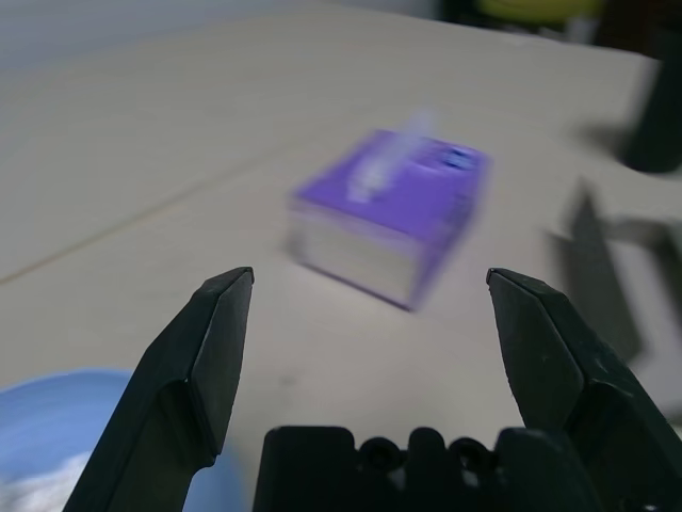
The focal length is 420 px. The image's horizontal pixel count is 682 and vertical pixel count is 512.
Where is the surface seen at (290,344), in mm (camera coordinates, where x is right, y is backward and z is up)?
(-33, -268, -56)

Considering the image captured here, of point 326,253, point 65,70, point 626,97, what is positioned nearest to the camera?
point 326,253

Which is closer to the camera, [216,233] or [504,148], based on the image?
[216,233]

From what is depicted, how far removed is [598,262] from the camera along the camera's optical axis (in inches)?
10.25

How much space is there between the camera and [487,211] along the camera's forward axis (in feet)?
1.189

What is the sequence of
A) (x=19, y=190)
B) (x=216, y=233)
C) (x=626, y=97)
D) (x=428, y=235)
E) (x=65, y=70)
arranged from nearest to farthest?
(x=428, y=235) → (x=216, y=233) → (x=19, y=190) → (x=626, y=97) → (x=65, y=70)

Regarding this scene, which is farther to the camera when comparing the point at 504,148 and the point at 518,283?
the point at 504,148

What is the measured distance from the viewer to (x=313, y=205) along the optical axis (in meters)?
0.283

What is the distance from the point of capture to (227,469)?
19.6cm

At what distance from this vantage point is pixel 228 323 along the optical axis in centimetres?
10.1

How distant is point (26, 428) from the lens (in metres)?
0.209

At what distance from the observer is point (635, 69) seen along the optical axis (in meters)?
0.602

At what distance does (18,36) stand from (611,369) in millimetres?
1034

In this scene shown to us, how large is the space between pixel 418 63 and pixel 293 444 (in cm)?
71.2

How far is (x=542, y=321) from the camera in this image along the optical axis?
0.303 feet

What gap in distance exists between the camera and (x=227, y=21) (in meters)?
0.990

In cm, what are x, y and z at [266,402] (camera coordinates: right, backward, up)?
(-4.3, -23.8, -8.3)

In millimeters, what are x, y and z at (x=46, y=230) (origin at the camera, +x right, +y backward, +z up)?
(-271, -380, 23)

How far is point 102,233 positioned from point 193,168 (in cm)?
12.2

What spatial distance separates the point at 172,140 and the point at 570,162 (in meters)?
0.447

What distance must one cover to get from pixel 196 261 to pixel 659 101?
418mm

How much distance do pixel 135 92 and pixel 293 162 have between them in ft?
1.215

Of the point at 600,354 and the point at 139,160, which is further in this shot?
the point at 139,160
